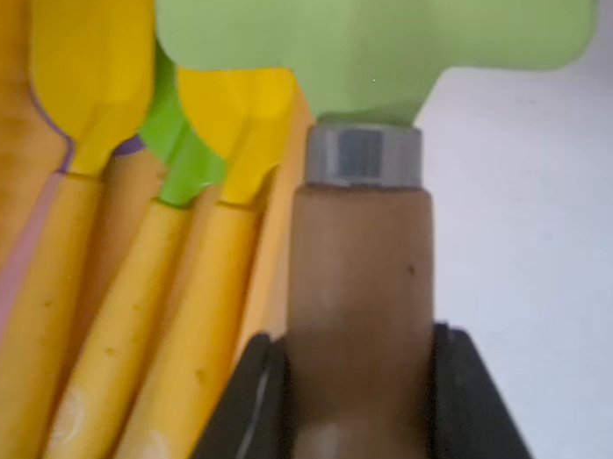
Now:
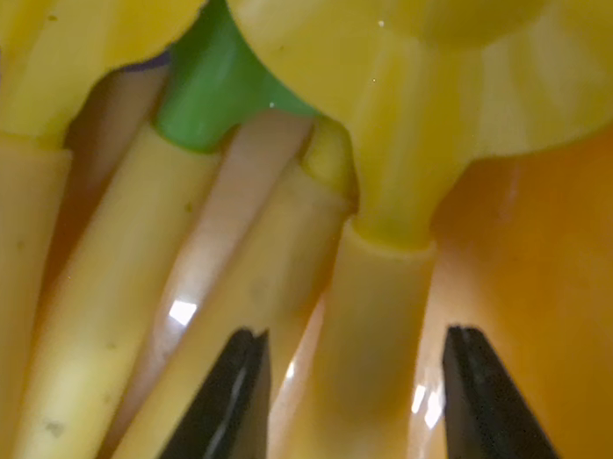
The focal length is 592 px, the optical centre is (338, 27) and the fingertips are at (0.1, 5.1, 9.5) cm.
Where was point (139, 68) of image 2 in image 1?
[137, 145]
